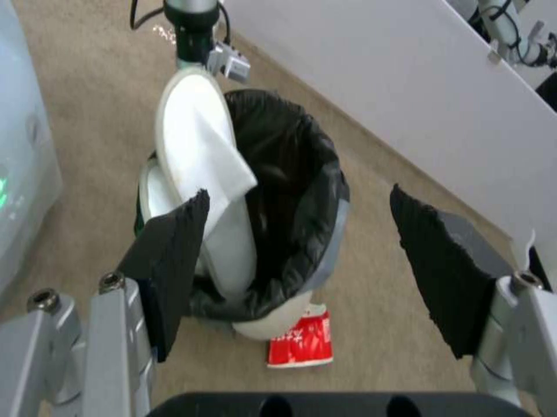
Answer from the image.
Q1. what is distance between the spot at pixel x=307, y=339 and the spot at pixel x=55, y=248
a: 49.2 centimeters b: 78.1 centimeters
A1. a

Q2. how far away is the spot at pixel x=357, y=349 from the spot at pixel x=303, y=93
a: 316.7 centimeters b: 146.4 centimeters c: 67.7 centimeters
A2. c

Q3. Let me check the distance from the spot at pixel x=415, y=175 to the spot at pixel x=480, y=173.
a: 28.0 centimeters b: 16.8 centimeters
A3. a

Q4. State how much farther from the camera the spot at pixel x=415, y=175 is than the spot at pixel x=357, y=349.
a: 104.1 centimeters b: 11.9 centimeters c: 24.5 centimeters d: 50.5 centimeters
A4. d

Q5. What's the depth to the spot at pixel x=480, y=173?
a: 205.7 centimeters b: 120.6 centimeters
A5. b

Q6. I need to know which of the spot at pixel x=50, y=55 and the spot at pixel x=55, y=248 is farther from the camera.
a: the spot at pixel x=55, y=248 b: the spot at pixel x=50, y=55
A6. b

